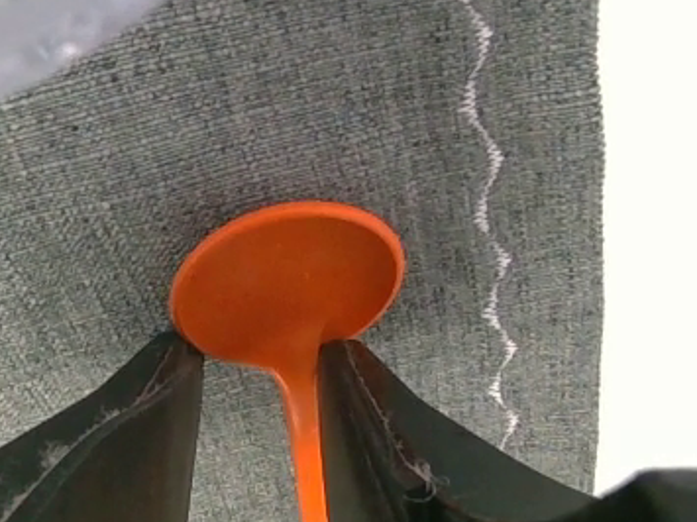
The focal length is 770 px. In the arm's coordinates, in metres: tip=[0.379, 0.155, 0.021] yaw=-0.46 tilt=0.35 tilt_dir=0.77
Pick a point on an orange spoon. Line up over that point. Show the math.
Orange spoon: at (295, 275)
Spot straight below the gripper: (256, 355)
Error right in the picture ≈ 0.006 m
Error up in the picture ≈ 0.019 m
Picture right, in the arm's axes = (cos(yaw), sin(yaw)) = (cos(-0.46), sin(-0.46)) = (0.896, -0.444)
Picture up, in the arm's axes = (-sin(yaw), cos(yaw)) = (0.444, 0.896)
Move = error right × picture right + error up × picture up = 0.006 × (0.896, -0.444) + 0.019 × (0.444, 0.896) = (0.014, 0.014) m
Target = tip + move = (0.379, 0.155) + (0.014, 0.014) = (0.393, 0.169) m
Distance to move = √(0.014² + 0.014²) = 0.01980 m
Lined up already (within 0.02 m)? 0.01980 < 0.02, so yes
